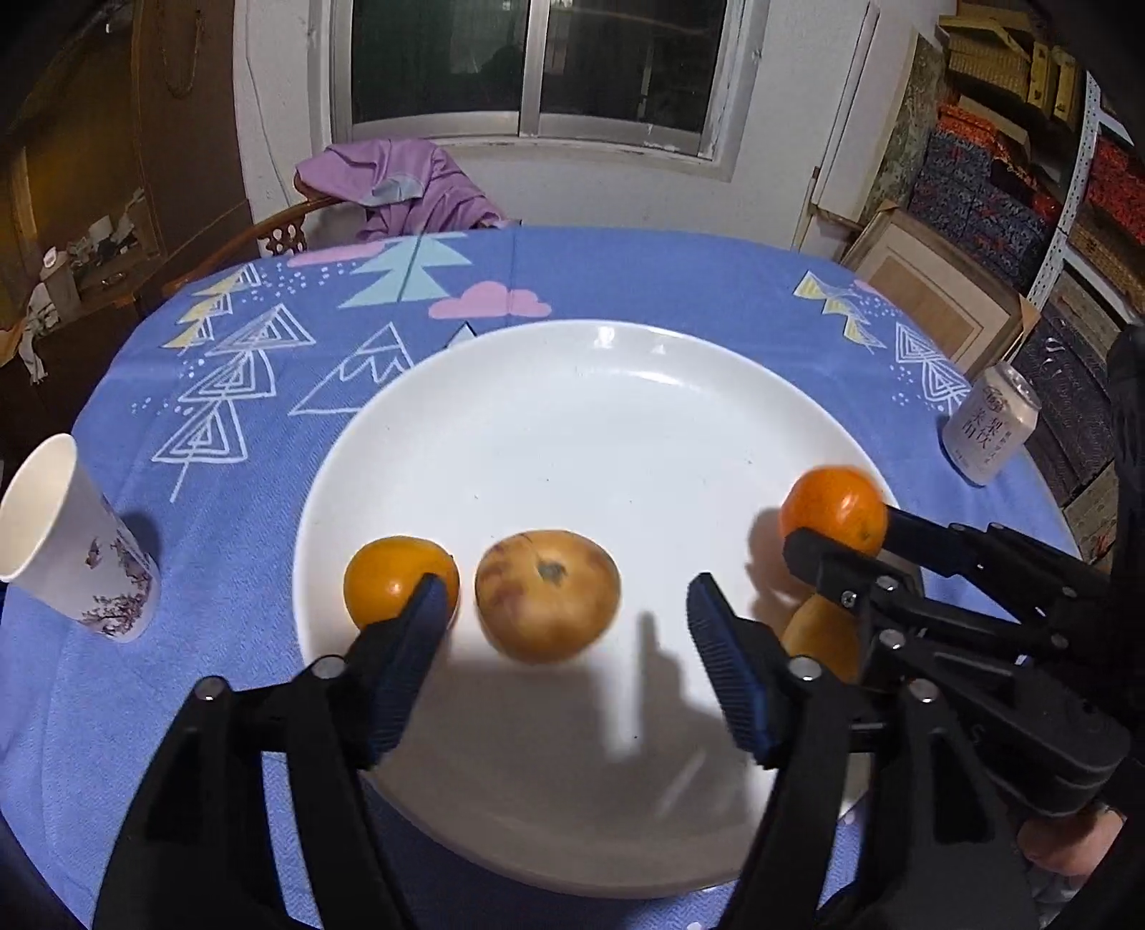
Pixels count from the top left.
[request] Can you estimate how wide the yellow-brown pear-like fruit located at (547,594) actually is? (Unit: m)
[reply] My estimate is 0.046 meters.
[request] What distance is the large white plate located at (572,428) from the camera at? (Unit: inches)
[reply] I'd estimate 8.5 inches.
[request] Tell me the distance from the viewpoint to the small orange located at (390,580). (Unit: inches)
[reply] I'd estimate 4.8 inches.
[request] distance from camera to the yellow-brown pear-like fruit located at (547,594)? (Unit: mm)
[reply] Approximately 126 millimeters.
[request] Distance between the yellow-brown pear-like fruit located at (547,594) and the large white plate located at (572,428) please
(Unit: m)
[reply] Around 0.108 meters.
